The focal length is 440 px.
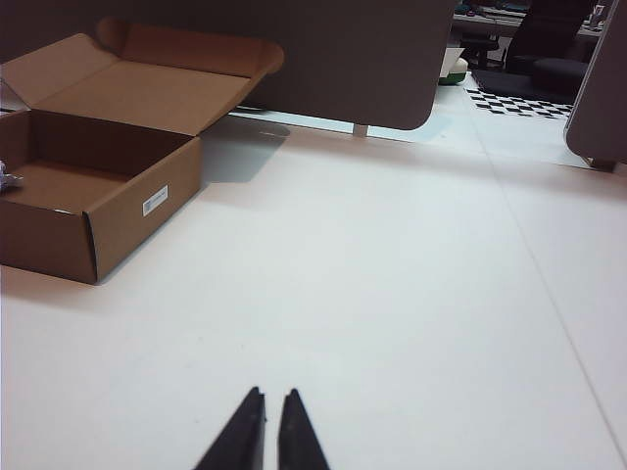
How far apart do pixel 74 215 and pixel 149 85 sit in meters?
0.314

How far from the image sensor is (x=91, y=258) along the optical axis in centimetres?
32.8

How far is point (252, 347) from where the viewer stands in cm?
30.3

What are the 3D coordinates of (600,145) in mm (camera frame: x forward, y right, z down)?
(668, 419, -132)

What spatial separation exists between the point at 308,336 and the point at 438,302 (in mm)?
118

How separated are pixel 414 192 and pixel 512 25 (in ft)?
11.094

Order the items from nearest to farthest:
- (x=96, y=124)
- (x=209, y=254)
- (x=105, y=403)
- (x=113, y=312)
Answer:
1. (x=105, y=403)
2. (x=113, y=312)
3. (x=209, y=254)
4. (x=96, y=124)

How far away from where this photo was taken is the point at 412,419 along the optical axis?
26.7cm

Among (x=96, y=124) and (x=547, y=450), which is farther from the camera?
(x=96, y=124)

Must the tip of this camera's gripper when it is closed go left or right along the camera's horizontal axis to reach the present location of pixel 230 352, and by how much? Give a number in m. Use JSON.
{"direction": "left", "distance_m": 0.050}

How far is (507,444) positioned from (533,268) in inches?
8.39

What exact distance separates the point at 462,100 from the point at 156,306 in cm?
89.3

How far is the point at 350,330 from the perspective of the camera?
328mm

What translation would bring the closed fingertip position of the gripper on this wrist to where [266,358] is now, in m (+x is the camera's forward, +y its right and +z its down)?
(0.200, -0.026, 0.046)

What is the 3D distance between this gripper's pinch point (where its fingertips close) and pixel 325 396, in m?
0.191

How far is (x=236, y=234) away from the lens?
0.426 metres

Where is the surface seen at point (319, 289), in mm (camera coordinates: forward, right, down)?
(366, 1, 46)

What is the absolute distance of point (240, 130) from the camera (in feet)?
2.231

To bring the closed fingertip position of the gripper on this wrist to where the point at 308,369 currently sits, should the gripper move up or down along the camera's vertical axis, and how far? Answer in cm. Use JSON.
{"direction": "down", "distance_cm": 5.2}

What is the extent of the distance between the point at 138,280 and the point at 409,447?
0.233 m

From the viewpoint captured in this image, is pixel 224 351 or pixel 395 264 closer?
pixel 224 351

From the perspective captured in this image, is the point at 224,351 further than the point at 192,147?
No

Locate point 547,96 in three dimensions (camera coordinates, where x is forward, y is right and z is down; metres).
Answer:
(1.094, 0.557, -0.335)

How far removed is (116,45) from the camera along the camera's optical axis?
2.074 feet

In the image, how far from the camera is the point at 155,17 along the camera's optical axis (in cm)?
66.9

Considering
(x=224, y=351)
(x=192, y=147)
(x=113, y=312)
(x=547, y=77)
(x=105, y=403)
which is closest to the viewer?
(x=105, y=403)

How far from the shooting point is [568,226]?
0.514 meters
